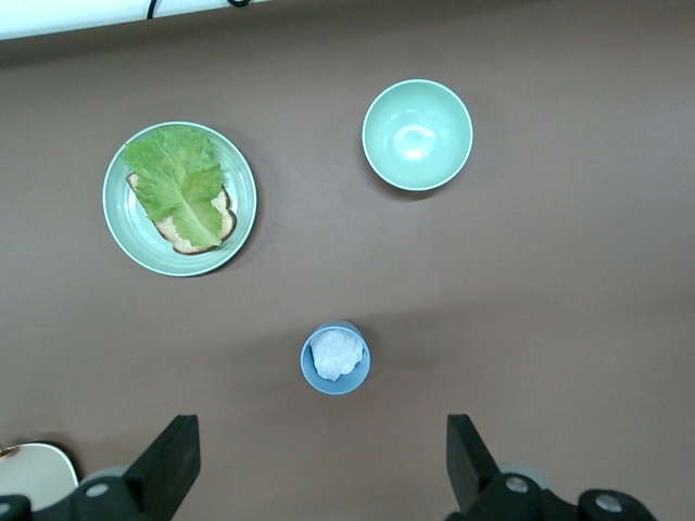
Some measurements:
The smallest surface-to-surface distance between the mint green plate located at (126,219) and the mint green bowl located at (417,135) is 14.8 cm.
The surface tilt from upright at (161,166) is 81 degrees.
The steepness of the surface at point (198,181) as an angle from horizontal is 28 degrees.
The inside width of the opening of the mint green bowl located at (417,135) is 12.6 cm.
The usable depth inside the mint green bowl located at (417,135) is 4.1 cm.
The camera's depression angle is 88 degrees.
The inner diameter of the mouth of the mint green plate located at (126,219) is 18.6 cm.
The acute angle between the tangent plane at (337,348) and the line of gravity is 82 degrees.
